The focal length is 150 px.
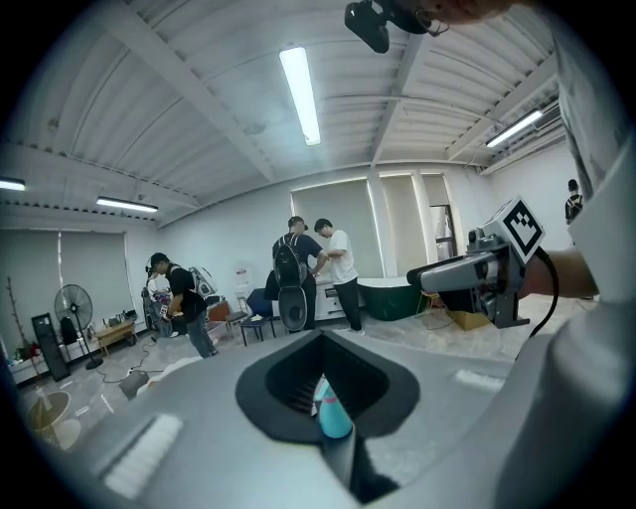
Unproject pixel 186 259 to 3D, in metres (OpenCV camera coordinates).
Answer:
(-3.208, 0.095, 2.919)

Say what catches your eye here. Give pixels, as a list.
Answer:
- bottle (330,417)

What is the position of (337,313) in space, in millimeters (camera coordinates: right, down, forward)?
(279, 896, 2229)

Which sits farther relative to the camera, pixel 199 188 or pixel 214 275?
pixel 214 275

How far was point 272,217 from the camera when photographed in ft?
8.99

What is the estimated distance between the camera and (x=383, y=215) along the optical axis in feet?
8.50

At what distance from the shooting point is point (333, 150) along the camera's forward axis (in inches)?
85.57

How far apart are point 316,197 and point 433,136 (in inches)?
94.64

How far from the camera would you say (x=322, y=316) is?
2.26 meters

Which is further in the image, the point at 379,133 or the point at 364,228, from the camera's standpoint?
the point at 364,228

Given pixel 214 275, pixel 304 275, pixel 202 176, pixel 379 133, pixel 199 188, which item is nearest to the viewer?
pixel 304 275

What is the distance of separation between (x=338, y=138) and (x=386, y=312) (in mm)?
2702

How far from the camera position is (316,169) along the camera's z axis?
2.41 meters

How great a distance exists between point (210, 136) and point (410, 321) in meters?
3.61

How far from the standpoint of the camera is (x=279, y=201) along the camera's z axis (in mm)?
2730

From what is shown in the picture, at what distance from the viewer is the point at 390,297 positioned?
1.98m

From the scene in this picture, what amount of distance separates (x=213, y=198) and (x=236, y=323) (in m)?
2.52

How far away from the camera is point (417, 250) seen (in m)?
2.59
